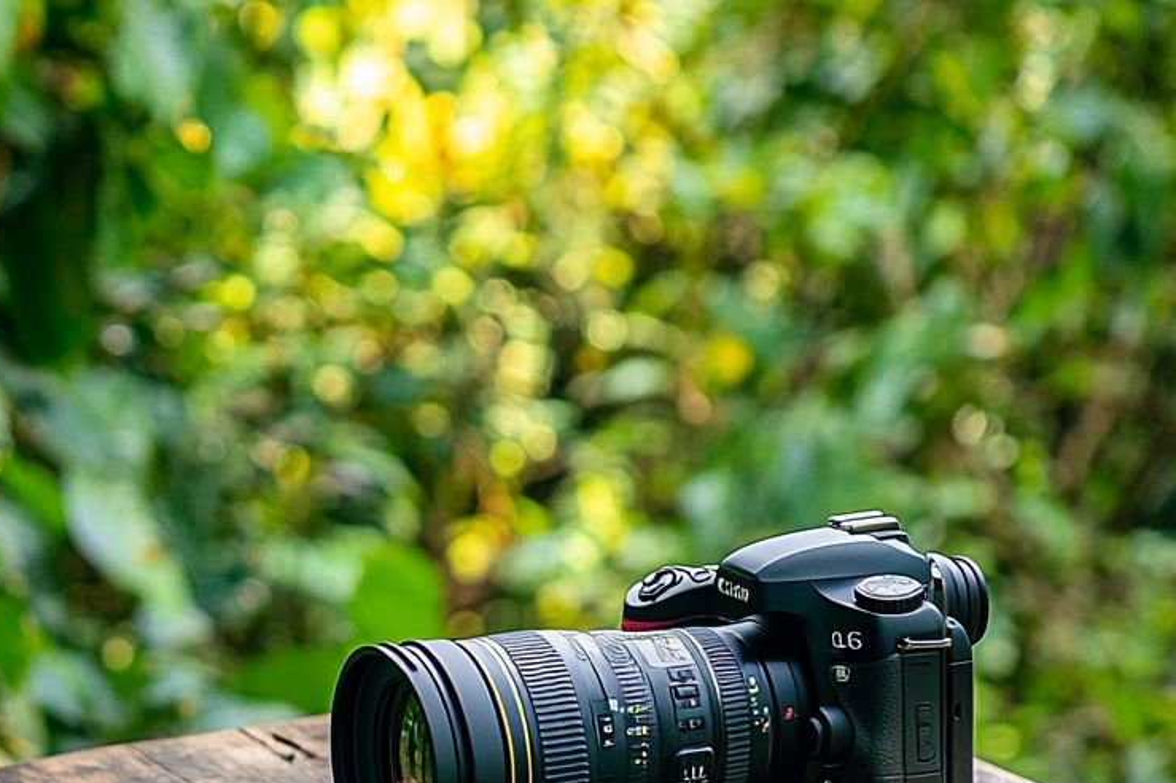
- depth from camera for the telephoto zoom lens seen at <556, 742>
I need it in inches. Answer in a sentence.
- From the lens, the telephoto zoom lens seen at <556, 742> is about 43.6 inches away.
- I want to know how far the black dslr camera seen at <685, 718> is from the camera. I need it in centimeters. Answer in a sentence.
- The black dslr camera seen at <685, 718> sits 112.8 centimeters from the camera.
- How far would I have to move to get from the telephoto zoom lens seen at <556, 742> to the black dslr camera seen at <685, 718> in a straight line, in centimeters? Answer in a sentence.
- As the crow flies, the telephoto zoom lens seen at <556, 742> to the black dslr camera seen at <685, 718> is 5.1 centimeters.
